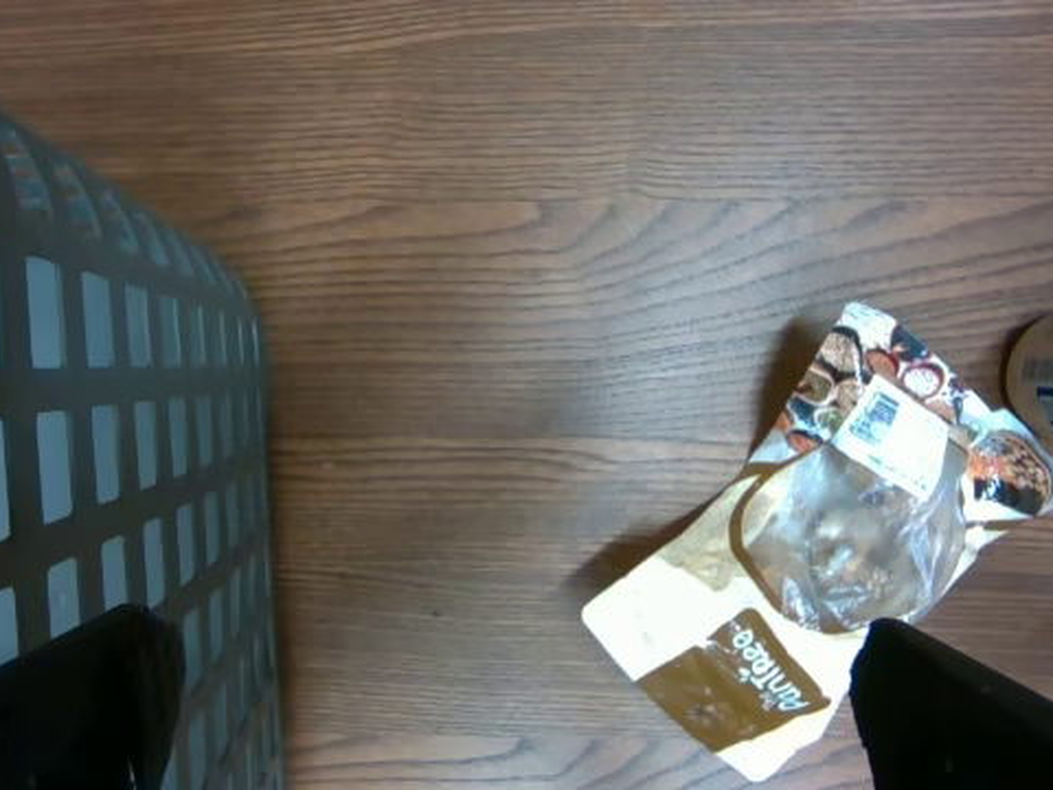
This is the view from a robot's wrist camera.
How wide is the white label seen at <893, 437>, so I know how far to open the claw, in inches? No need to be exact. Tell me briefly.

Maybe 2 inches.

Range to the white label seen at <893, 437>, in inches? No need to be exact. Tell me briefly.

Roughly 13 inches from the viewpoint.

